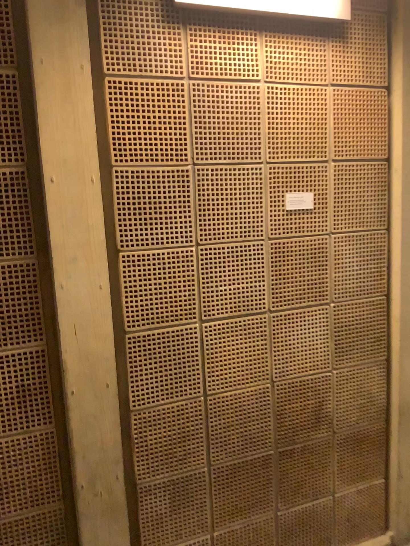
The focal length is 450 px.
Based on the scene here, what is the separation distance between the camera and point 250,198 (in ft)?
4.92

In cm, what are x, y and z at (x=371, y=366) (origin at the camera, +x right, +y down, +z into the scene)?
(64, 37, 176)

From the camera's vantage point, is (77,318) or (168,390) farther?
(168,390)

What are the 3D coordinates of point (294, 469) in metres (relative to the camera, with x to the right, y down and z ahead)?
(0.33, 0.74, 1.69)

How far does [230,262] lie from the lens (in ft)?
4.92

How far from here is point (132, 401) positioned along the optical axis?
1.44m

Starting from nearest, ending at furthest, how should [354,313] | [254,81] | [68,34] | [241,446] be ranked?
[68,34], [254,81], [241,446], [354,313]

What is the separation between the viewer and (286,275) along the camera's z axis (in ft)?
5.18

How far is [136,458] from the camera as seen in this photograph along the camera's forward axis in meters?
1.47

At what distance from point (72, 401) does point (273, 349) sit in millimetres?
689

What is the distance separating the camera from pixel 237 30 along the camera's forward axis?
141 centimetres

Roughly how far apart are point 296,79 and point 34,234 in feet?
3.21

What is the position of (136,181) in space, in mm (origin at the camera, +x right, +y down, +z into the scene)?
(-208, -271, 1364)

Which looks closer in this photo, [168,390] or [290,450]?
[168,390]

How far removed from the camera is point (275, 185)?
153 centimetres

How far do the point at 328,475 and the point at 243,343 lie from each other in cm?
68

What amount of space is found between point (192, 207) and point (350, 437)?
1099 millimetres

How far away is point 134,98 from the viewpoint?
133 cm

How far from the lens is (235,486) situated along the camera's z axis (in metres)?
1.61

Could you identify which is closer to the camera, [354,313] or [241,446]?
[241,446]

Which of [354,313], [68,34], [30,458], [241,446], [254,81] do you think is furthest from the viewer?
[354,313]

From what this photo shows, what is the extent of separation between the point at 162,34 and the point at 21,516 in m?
1.49

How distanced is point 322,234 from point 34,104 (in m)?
1.01
